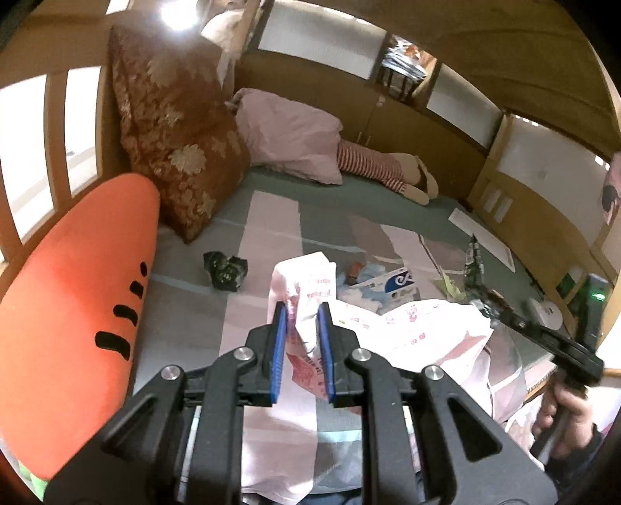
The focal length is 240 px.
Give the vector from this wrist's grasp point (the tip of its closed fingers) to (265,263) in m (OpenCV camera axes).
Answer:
(-0.067, -0.010, 0.320)

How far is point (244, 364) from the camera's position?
0.07 meters

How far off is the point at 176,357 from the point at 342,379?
0.897 ft

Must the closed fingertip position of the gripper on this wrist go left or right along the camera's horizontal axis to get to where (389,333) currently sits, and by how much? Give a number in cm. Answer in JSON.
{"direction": "right", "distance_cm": 5.1}

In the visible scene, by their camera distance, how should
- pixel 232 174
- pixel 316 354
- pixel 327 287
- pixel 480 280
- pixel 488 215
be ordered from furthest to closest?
1. pixel 488 215
2. pixel 232 174
3. pixel 480 280
4. pixel 327 287
5. pixel 316 354

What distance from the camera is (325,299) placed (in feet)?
0.41

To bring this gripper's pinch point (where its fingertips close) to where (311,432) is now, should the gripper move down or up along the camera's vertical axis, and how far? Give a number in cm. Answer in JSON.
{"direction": "down", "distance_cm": 18.8}

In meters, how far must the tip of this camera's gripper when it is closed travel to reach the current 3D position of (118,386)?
0.21

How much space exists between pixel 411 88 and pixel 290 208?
1.47 meters

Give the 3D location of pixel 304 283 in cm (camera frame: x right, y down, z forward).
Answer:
(0.2, 1.8, 12.5)

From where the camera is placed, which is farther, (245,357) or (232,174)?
(232,174)

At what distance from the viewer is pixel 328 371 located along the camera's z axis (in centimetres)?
7.4

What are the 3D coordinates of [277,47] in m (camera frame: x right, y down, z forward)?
(-0.139, -1.205, 1.031)

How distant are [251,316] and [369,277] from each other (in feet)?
0.74

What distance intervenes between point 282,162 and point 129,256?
0.68m

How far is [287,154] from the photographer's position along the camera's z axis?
828 mm

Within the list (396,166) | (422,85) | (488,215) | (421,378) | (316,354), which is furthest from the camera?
(488,215)

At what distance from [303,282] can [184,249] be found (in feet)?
1.18

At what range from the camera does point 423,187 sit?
1.15m

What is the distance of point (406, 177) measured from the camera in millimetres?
1124

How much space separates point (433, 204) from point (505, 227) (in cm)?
68.6

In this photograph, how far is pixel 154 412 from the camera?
0.05m

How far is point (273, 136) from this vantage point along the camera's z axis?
0.82 metres

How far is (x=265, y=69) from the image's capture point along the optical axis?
3.485 feet

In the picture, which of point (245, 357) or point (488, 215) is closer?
point (245, 357)

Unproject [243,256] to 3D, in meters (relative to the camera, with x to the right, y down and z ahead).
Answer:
(-0.109, 0.012, 0.445)

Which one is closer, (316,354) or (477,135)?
(316,354)
